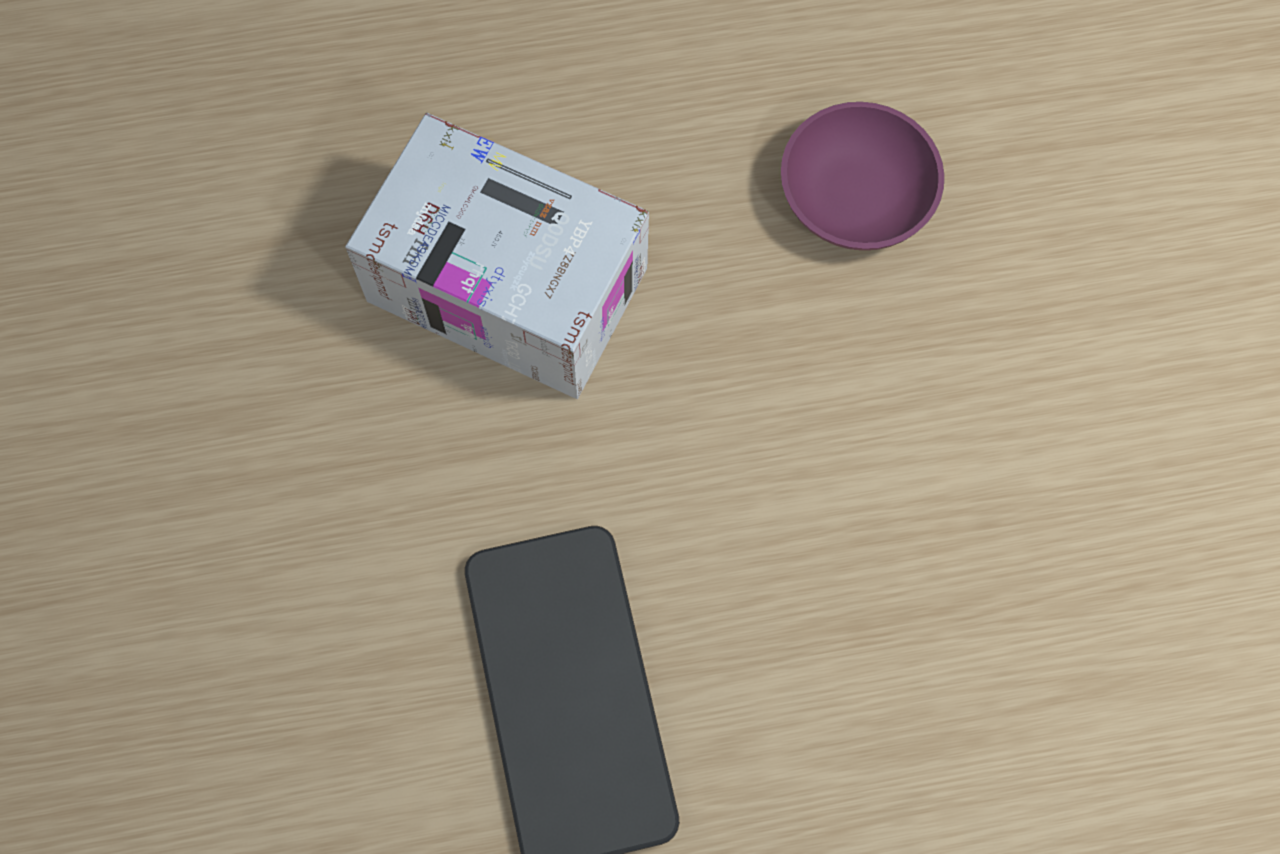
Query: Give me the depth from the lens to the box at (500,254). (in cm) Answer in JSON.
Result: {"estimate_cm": 71.9}
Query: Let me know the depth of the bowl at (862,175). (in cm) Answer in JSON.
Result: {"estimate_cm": 80.3}
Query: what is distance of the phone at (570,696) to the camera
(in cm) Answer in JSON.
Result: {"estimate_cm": 71.2}
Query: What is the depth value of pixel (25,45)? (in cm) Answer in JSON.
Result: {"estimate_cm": 82.7}
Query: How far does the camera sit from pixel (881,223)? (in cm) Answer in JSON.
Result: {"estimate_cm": 79.4}
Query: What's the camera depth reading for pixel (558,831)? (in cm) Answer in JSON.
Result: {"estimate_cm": 69.3}
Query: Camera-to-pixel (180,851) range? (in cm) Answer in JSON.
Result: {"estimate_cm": 69.7}
